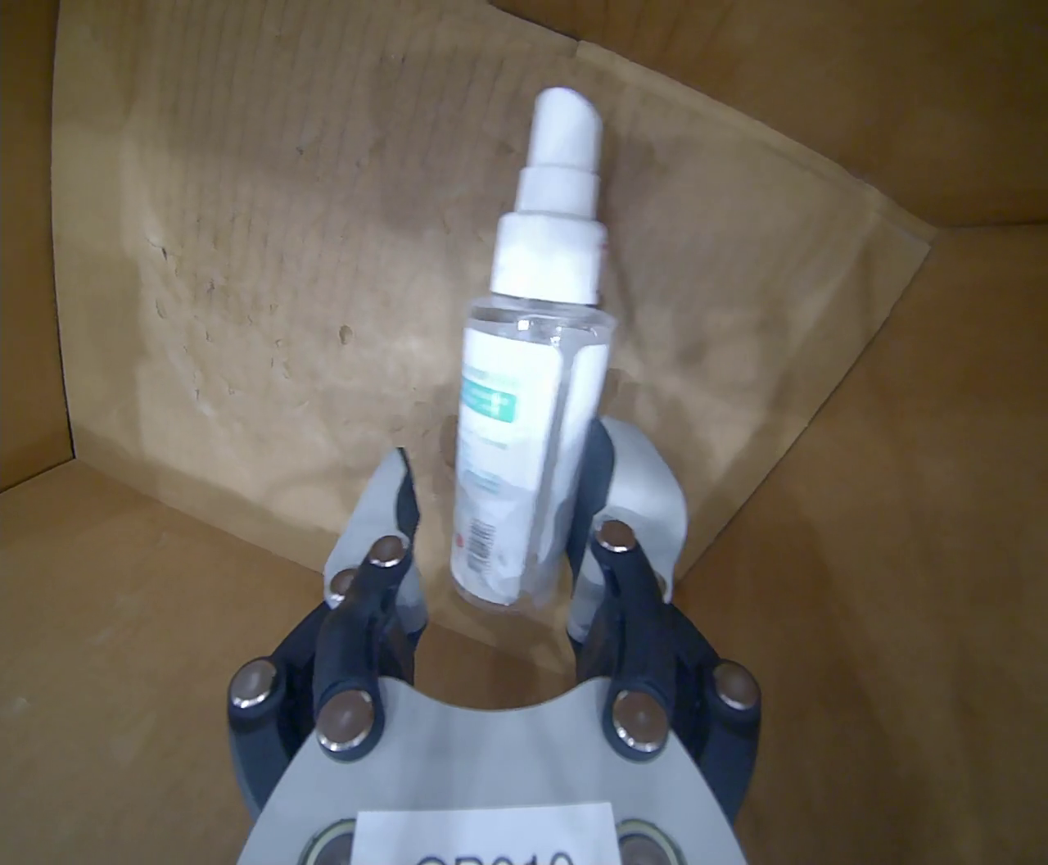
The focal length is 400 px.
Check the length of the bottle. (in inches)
5.1

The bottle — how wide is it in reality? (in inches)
1.3

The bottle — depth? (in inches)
3.4

